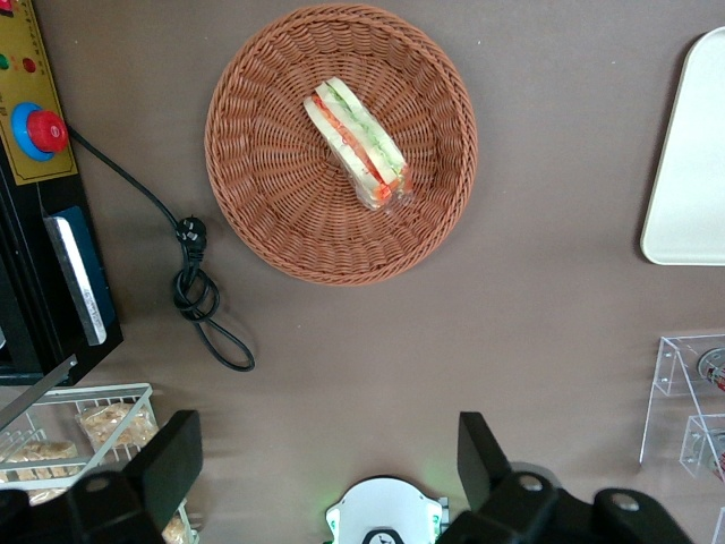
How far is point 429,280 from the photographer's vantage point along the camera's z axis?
578 mm

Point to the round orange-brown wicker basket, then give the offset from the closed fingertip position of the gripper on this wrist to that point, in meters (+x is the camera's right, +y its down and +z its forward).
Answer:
(273, 227), offset (-0.099, -0.114, 0.367)

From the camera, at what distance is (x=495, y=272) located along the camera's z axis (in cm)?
57.3

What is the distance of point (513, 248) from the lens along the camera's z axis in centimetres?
56.1

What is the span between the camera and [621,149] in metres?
0.52

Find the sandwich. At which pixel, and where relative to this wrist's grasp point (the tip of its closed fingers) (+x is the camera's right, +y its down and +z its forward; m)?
[357, 141], offset (0.004, -0.186, 0.266)

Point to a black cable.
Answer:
[198,295]

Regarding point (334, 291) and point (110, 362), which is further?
point (110, 362)

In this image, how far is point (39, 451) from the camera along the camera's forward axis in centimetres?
55.7

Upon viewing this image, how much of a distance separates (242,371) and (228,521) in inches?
12.16

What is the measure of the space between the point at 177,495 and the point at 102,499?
0.04m

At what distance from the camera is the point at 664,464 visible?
2.226ft

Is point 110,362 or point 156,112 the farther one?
point 110,362

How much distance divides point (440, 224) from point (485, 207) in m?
0.09

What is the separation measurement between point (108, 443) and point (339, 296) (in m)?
0.33

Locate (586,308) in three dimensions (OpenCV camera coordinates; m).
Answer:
(0.297, 0.041, 0.588)

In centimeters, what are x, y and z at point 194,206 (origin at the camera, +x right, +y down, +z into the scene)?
(-21.4, -8.9, 54.9)

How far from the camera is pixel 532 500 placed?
0.322 ft

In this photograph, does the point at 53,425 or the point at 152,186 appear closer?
the point at 152,186

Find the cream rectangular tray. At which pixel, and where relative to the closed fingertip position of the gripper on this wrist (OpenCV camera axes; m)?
[691,170], offset (0.396, -0.179, 0.351)

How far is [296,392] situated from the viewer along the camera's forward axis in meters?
0.65
